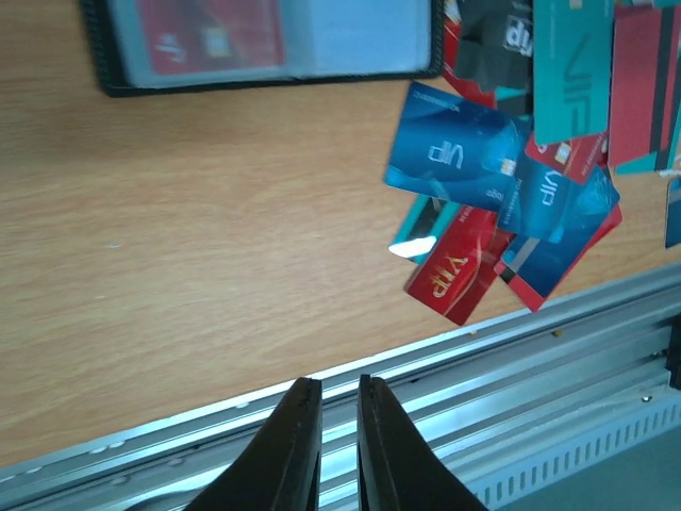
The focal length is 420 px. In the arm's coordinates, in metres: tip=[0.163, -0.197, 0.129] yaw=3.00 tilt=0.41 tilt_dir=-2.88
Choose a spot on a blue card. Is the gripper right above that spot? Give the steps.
Blue card: pixel (458, 148)
Where the gripper would land: (249, 252)
Gap right in the image ≈ 0.113 m
Gap up in the image ≈ 0.049 m
Image right, in the arm's axes = (cos(yaw), sin(yaw)) = (cos(3.00), sin(3.00)) = (-0.990, 0.141)
Image up, in the arm's axes = (-sin(yaw), cos(yaw)) = (-0.141, -0.990)
Move = gap right · image right + gap up · image up = 0.113 · (-0.990, 0.141) + 0.049 · (-0.141, -0.990) = (-0.119, -0.033) m
Target = tip + move = (0.163, -0.197) + (-0.119, -0.033) = (0.044, -0.230) m
Length of the move = √((-0.119)² + (-0.033)²) = 0.123 m
Lined up (within 0.02 m)? 0.123 ≥ 0.02, so no
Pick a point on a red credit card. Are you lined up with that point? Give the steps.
Red credit card: pixel (450, 282)
Where the gripper would land: (249, 252)
Gap right in the image ≈ 0.117 m
Gap up in the image ≈ -0.030 m
Image right, in the arm's axes = (cos(yaw), sin(yaw)) = (cos(3.00), sin(3.00)) = (-0.990, 0.141)
Image up, in the arm's axes = (-sin(yaw), cos(yaw)) = (-0.141, -0.990)
Move = gap right · image right + gap up · image up = 0.117 · (-0.990, 0.141) + (-0.030) · (-0.141, -0.990) = (-0.112, 0.046) m
Target = tip + move = (0.163, -0.197) + (-0.112, 0.046) = (0.051, -0.151) m
Length of the move = √((-0.112)² + 0.046²) = 0.121 m
Lined up (within 0.02 m)? 0.121 ≥ 0.02, so no
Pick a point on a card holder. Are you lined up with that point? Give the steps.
Card holder: pixel (154, 47)
Where the gripper would land: (249, 252)
Gap right in the image ≈ -0.034 m
Gap up in the image ≈ 0.089 m
Image right, in the arm's axes = (cos(yaw), sin(yaw)) = (cos(3.00), sin(3.00)) = (-0.990, 0.141)
Image up, in the arm's axes = (-sin(yaw), cos(yaw)) = (-0.141, -0.990)
Move = gap right · image right + gap up · image up = -0.034 · (-0.990, 0.141) + 0.089 · (-0.141, -0.990) = (0.021, -0.093) m
Target = tip + move = (0.163, -0.197) + (0.021, -0.093) = (0.184, -0.290) m
Length of the move = √(0.021² + (-0.093)²) = 0.095 m
Lined up (within 0.02 m)? 0.095 ≥ 0.02, so no
